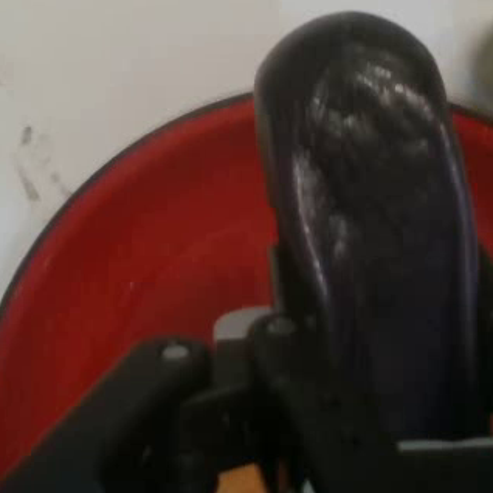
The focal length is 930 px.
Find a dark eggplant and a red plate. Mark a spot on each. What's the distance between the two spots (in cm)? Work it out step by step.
Dark eggplant: at (354, 126), depth ≈ 16.1 cm
Red plate: at (154, 250), depth ≈ 35.3 cm
Gap across the image ≈ 6.4 cm
Depth gap = 35.3 - 16.1 = 19.2 cm
Distance = √(gap across the image² + depth gap²) = √(6.4² + 19.2²) = 20.2 cm
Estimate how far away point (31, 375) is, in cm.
34.1
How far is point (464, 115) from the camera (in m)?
0.309
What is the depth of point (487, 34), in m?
0.349
